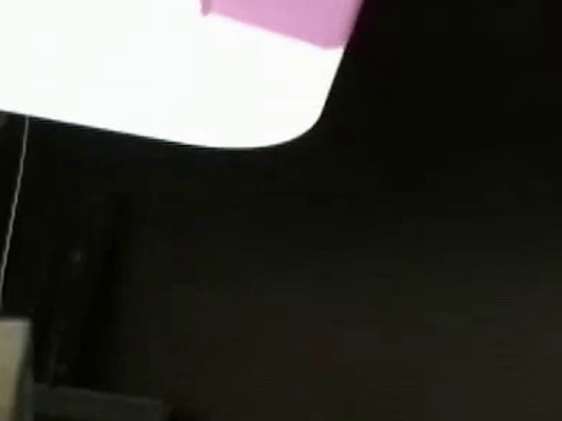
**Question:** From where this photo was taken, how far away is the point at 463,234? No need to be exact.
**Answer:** 69 cm.

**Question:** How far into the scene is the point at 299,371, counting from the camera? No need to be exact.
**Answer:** 71 cm.

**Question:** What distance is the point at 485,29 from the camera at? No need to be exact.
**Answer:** 73 cm.

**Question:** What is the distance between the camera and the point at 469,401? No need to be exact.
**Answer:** 65 cm.

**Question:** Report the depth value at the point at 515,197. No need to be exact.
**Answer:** 68 cm.

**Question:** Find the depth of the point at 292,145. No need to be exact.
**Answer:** 78 cm.

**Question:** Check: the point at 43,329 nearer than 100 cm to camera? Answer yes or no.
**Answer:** Yes.

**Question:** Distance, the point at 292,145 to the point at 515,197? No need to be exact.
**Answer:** 17 cm.

